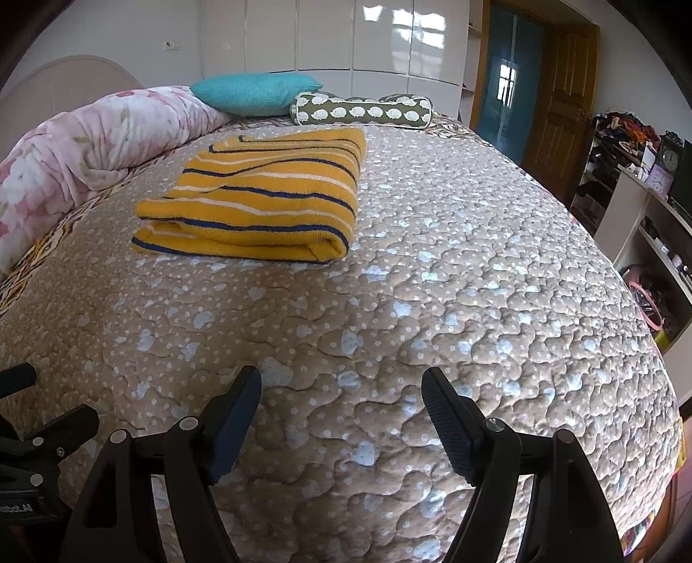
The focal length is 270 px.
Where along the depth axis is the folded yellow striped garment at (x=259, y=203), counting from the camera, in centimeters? 19.7 centimeters
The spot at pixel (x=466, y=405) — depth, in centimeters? 7.9 centimeters
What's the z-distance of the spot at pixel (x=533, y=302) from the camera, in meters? 0.176 meters
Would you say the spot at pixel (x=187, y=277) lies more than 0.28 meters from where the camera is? no
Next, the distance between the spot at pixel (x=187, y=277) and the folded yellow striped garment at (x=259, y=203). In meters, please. 0.082 meters
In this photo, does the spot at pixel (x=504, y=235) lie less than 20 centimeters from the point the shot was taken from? no
